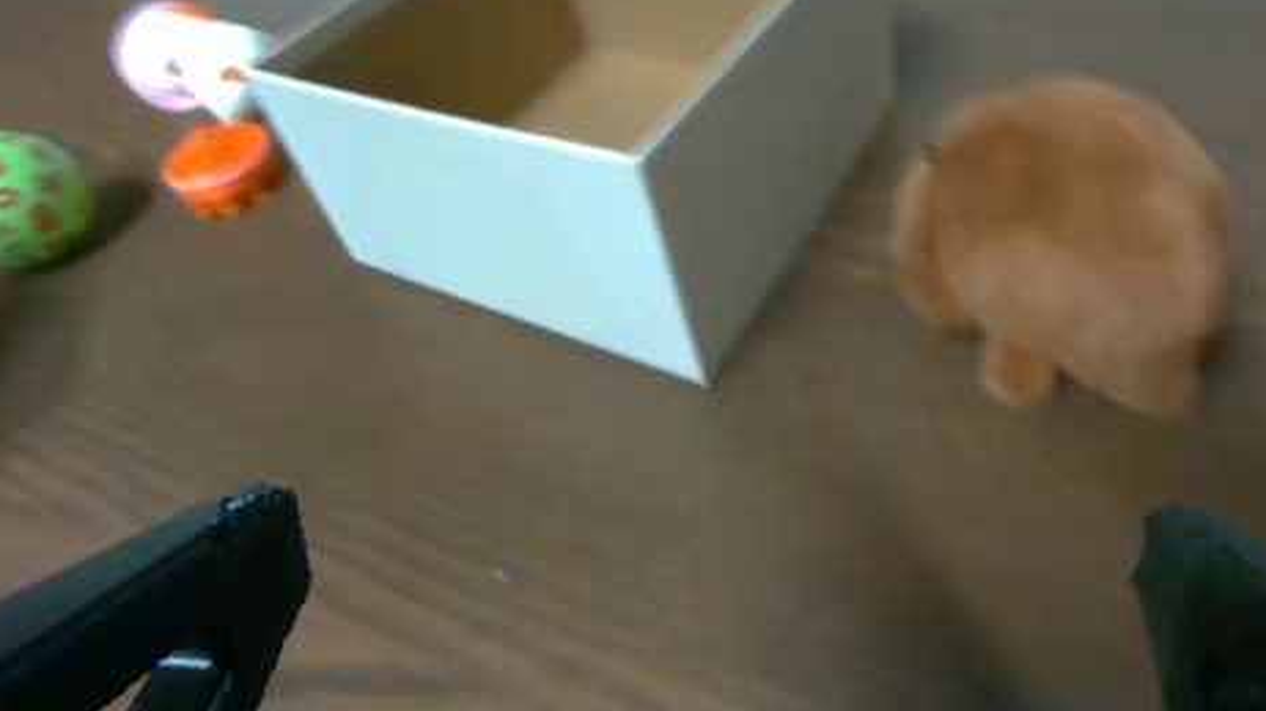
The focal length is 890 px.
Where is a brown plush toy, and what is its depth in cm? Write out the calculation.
Location: (1061, 237)
Edge pixels: (896, 230), (1232, 255)
Apparent size = √((1232 - 896)² + (255 - 230)²) = 337 px
Physical size ≈ 9.4 cm
Distance from the camera = focal length · physical size / apparent size = 890 · 9.4 / 337 = 24.8 cm
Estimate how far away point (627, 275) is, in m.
0.29
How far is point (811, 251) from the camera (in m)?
0.35
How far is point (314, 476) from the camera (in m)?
0.31
